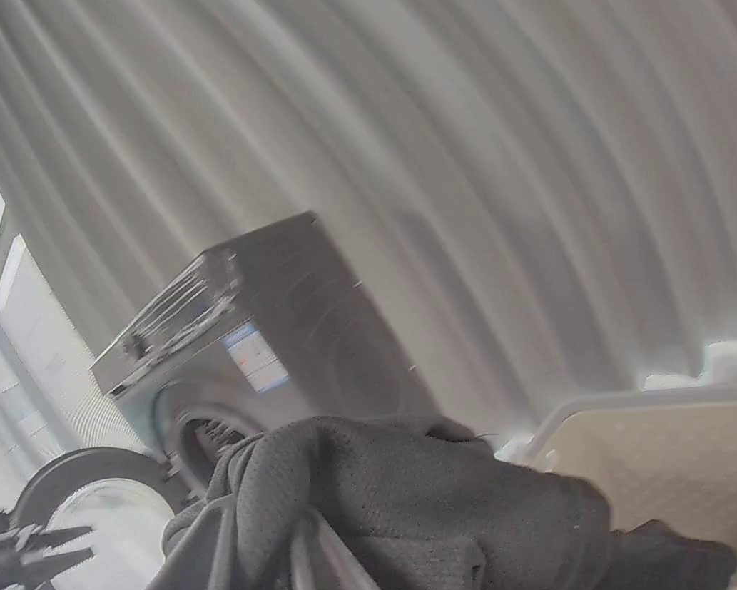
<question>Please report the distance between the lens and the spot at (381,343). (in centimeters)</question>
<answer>84.8 cm, roughly.</answer>
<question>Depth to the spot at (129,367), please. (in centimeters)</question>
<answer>About 66.1 cm from the camera.</answer>
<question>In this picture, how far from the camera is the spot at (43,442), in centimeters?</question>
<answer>That's 253.4 cm.</answer>
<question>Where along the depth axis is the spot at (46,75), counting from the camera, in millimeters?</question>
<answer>Around 920 mm.</answer>
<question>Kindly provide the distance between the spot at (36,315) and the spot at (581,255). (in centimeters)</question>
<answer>Around 294.1 cm.</answer>
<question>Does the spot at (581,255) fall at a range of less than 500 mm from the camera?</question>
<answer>No</answer>
